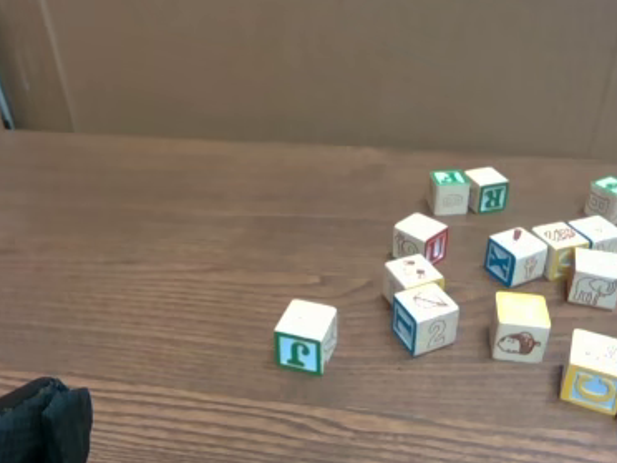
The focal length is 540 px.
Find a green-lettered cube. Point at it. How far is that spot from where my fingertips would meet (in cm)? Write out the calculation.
Where the fingertips would meet: pixel (329, 411), depth ≈ 9.5 cm
Green-lettered cube: pixel (306, 334), depth ≈ 31.1 cm
Ahead = object depth - fingertip depth = 31.1 - 9.5 = 21.6 cm
Right of the fingertips ≈ -1.6 cm
Down from the fingertips ≈ 3.2 cm
Total distance = √(ahead² + right² + down²) = √(21.6² + (-1.6)² + 3.2²) = 21.9 cm
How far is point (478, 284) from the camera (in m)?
0.399
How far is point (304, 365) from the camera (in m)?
0.324
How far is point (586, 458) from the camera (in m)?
0.273
